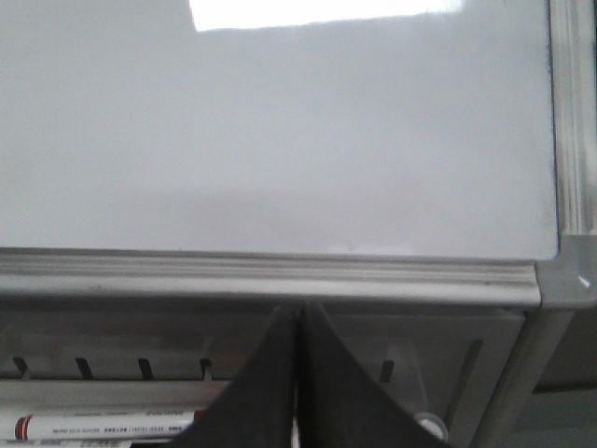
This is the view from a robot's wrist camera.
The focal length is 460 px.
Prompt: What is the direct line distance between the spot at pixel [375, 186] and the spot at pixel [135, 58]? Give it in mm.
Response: Straight-line distance, the spot at pixel [375, 186] to the spot at pixel [135, 58]: 122 mm.

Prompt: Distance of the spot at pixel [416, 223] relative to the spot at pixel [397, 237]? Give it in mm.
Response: The 3D distance between the spot at pixel [397, 237] and the spot at pixel [416, 223] comes to 10 mm.

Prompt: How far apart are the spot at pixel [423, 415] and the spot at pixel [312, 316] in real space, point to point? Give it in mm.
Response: The Euclidean distance from the spot at pixel [423, 415] to the spot at pixel [312, 316] measures 192 mm.

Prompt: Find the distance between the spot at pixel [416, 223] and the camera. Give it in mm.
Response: The distance between the camera and the spot at pixel [416, 223] comes out to 202 mm.

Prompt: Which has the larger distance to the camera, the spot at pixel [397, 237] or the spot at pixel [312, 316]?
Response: Between the spot at pixel [397, 237] and the spot at pixel [312, 316], the object deeper in the scene is the spot at pixel [397, 237].

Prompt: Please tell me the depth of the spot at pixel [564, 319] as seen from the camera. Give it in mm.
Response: The depth of the spot at pixel [564, 319] is 214 mm.

